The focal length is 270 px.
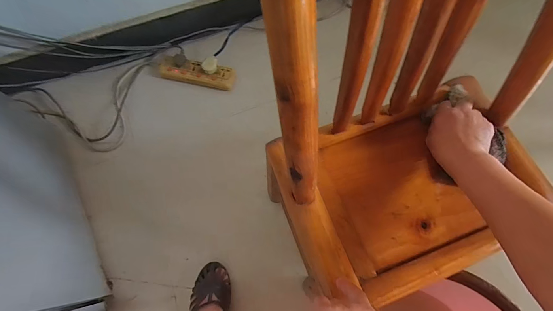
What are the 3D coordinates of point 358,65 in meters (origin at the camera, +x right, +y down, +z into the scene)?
(0.093, -0.101, 0.311)

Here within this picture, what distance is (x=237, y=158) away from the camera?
761 mm

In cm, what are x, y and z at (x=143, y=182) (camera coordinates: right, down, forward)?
(-34.8, 7.0, 71.8)

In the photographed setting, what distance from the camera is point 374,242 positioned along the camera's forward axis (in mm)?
381

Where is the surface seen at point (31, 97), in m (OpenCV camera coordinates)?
(-0.734, -0.172, 0.822)

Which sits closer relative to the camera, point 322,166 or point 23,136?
point 322,166

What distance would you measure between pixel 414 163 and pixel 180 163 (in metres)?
0.57

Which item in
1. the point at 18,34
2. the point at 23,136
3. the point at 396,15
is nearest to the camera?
the point at 396,15

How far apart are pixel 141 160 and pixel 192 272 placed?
329 mm

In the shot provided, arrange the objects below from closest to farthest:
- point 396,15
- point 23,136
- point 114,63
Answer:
point 396,15 → point 23,136 → point 114,63

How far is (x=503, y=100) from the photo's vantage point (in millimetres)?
385

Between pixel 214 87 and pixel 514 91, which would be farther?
pixel 214 87

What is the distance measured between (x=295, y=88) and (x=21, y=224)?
1.979ft

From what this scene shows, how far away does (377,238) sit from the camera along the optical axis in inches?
15.06

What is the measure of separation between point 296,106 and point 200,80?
0.63m

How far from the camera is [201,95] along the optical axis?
799 millimetres

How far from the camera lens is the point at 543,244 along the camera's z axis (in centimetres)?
24.3

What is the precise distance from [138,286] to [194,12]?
0.79 meters

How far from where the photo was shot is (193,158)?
2.489ft

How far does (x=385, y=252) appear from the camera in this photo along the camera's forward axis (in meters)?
0.38

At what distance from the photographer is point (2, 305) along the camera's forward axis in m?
0.50

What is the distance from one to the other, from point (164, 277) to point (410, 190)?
0.55 meters

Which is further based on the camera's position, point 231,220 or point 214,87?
point 214,87
